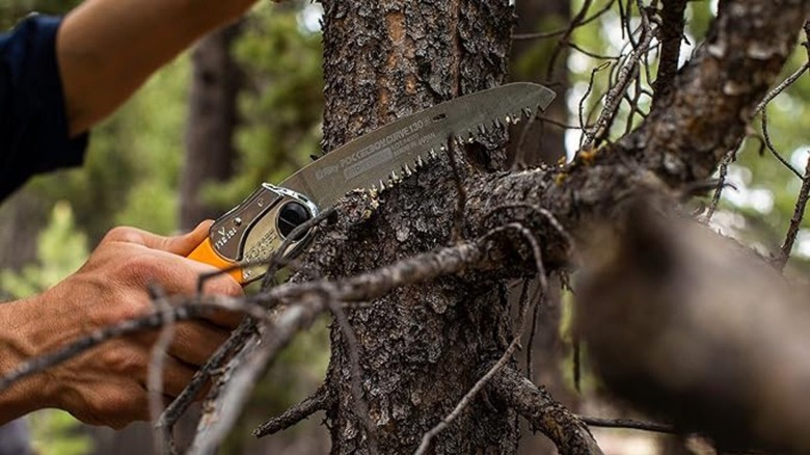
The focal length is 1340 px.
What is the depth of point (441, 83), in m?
0.78
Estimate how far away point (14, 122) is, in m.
0.96
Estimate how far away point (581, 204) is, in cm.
63.1
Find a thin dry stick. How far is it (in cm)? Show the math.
Position in the image: (619, 88)
Edges: (586, 150), (648, 18)
Size in the image = sqrt((648 - 586)^2 + (150 - 18)^2) = 146 px
Real size ≈ 8.1 cm
Depth = focal length * real size / size in the image = 1340 * 8.1 / 146 = 74.3 cm
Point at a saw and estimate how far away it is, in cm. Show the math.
Position in the image: (356, 172)
Edges: (188, 257), (540, 85)
Size in the image = sqrt((540 - 188)^2 + (257 - 85)^2) = 392 px
Real size ≈ 22.7 cm
Depth = focal length * real size / size in the image = 1340 * 22.7 / 392 = 77.6 cm
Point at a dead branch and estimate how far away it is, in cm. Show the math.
Position in the image: (304, 317)
Edges: (190, 450), (477, 242)
Size in the image = sqrt((477 - 190)^2 + (450 - 242)^2) = 354 px
Real size ≈ 15.3 cm
Depth = focal length * real size / size in the image = 1340 * 15.3 / 354 = 57.9 cm
